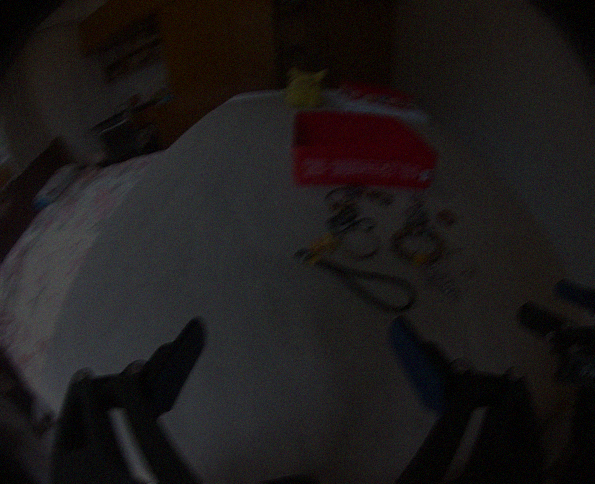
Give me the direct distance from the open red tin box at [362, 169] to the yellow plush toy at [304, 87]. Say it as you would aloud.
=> five hundred thirty millimetres
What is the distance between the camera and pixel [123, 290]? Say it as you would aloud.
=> two hundred thirty-eight millimetres
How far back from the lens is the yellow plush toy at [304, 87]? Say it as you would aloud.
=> six hundred thirty-one millimetres
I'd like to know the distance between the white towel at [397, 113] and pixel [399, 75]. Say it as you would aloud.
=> one thousand nine hundred ninety-five millimetres
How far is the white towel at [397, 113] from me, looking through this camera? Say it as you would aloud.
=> six hundred seventy-one millimetres
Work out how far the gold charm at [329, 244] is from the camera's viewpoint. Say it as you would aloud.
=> two hundred seventy-two millimetres
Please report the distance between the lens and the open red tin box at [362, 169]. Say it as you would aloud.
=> three hundred thirty-eight millimetres
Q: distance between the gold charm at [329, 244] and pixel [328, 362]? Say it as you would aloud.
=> one hundred thirty-eight millimetres
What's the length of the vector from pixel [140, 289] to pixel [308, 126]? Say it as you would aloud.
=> four hundred eighty-four millimetres
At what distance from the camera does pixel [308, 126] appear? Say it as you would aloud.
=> four hundred eighty-six millimetres
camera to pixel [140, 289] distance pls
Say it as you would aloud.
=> two hundred forty millimetres
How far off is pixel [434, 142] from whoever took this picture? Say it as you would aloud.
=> five hundred thirty-seven millimetres
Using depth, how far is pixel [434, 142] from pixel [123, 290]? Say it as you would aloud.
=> eight hundred seven millimetres
